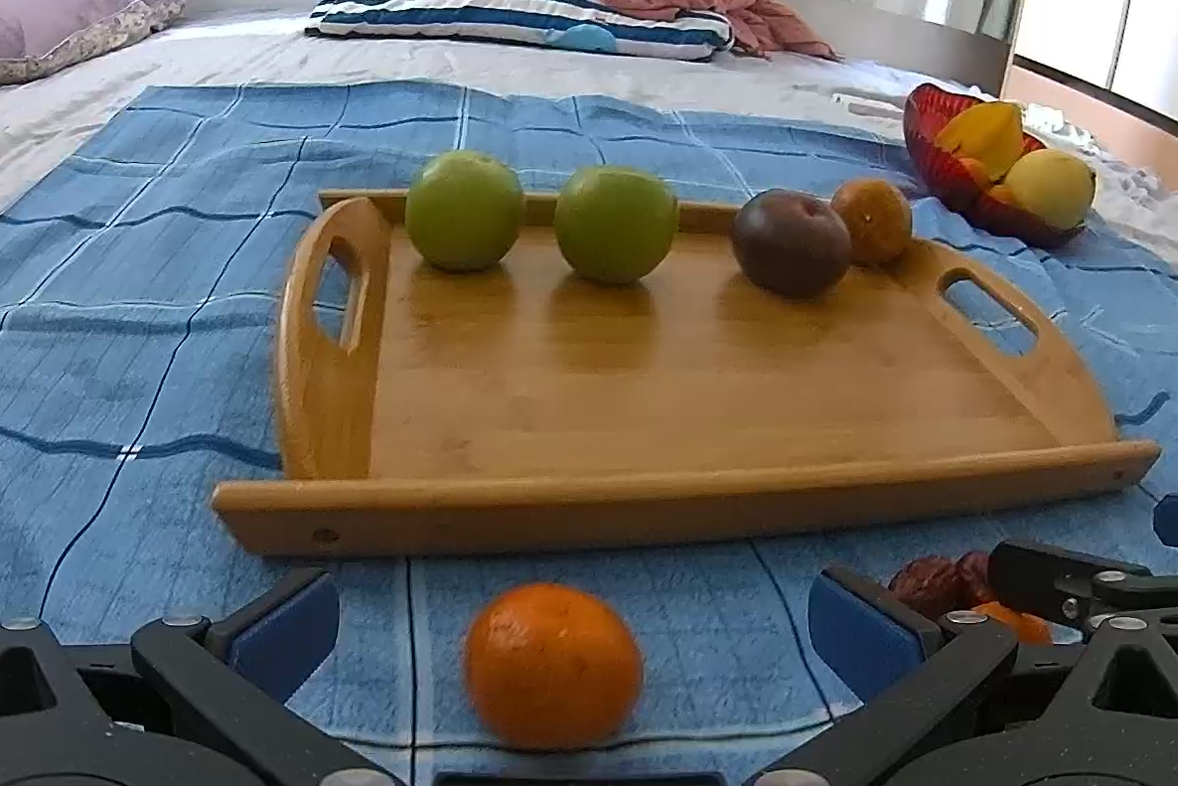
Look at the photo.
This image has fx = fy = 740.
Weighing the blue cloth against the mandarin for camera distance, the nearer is the mandarin.
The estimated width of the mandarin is 41 millimeters.
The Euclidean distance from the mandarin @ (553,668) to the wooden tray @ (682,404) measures 150 millimeters.
